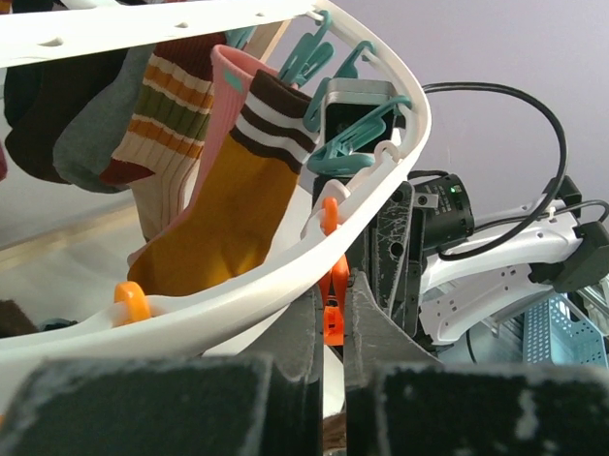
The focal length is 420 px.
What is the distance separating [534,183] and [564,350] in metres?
0.447

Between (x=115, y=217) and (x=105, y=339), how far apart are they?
0.602 metres

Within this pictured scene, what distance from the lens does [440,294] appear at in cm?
59.6

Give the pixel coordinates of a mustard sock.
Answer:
(220,213)

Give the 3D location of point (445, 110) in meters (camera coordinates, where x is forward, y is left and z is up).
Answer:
(0.740, -0.258, 0.214)

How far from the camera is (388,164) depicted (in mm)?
186

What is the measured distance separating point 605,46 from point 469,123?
0.230m

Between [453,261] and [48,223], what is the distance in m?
0.534

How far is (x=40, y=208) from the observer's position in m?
0.604

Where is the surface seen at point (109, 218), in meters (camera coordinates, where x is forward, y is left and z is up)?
(0.635, 0.284, 0.014)

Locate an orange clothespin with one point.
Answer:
[334, 287]

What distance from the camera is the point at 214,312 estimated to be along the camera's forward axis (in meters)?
0.106

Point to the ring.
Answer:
[220, 296]

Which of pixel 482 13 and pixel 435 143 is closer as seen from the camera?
pixel 482 13

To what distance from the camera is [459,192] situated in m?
0.331

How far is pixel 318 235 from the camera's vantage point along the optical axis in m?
0.137

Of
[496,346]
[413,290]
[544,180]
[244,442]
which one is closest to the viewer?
[244,442]

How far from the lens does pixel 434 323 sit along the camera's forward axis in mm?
604

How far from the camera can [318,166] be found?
25.2 cm

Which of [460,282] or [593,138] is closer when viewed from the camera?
[460,282]
